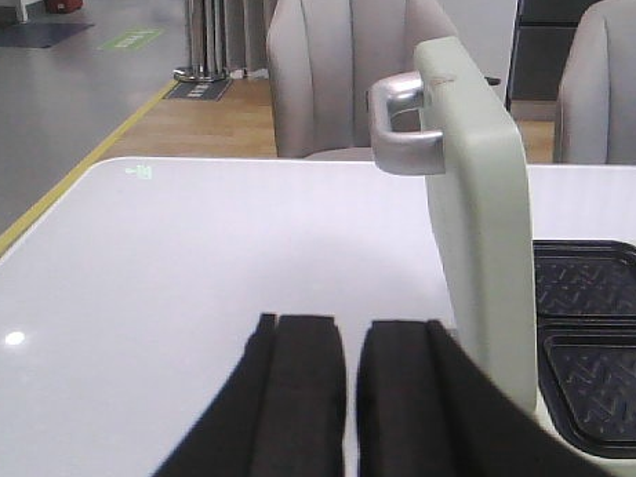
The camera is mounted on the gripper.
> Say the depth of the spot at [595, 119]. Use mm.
The spot at [595, 119] sits about 1277 mm away.
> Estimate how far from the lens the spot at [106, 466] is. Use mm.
456 mm, roughly.
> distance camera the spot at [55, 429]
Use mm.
It's roughly 486 mm from the lens.
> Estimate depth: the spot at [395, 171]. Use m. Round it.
That's 0.36 m.
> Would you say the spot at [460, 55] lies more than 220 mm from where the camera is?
yep
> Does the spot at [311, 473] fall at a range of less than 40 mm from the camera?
nope
